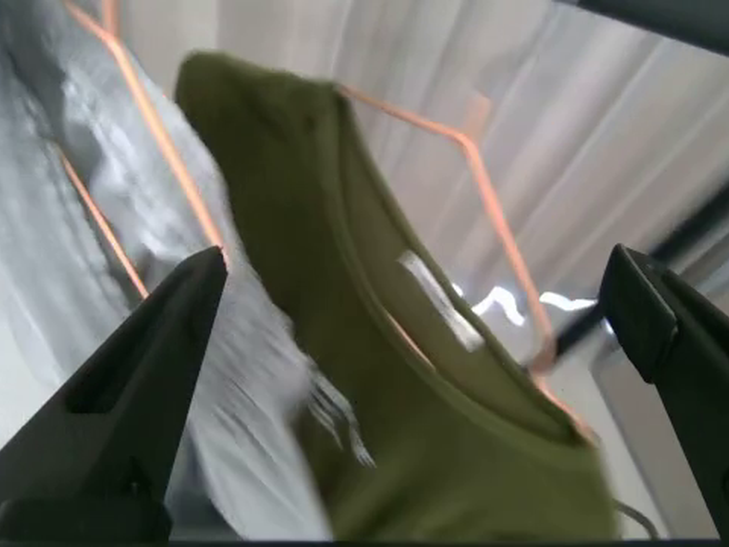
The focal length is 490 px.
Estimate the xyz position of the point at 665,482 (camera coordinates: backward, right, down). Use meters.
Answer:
(-1.336, 0.842, 0.583)

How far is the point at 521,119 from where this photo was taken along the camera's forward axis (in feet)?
3.54

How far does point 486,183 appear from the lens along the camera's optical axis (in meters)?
1.23

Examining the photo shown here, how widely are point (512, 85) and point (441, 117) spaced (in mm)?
158

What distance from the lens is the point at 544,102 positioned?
41.10 inches

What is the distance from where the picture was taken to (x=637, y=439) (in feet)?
4.71

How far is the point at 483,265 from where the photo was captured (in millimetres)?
1505

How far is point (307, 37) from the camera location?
0.89m

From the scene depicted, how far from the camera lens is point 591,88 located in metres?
1.02

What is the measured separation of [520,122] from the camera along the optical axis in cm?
108.3

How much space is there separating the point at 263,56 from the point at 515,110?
0.54 meters

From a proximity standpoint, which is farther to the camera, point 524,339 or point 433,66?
point 524,339

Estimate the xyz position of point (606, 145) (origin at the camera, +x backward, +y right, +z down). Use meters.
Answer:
(-1.137, 0.569, -0.302)

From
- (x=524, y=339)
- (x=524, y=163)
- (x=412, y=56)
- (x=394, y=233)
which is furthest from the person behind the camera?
(x=524, y=339)

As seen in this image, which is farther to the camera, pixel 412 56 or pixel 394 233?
pixel 412 56

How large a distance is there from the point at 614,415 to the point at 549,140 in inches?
36.39

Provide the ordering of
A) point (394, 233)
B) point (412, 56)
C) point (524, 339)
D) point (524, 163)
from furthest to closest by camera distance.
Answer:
point (524, 339) → point (524, 163) → point (412, 56) → point (394, 233)

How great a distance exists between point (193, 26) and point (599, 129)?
86.8 centimetres

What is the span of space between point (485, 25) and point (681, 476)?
1.26 metres

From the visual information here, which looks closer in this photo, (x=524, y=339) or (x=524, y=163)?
(x=524, y=163)

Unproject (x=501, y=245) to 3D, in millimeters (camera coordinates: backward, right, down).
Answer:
(-1431, 402, -82)

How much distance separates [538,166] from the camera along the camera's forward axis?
118.5cm

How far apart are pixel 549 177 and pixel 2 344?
1354 millimetres
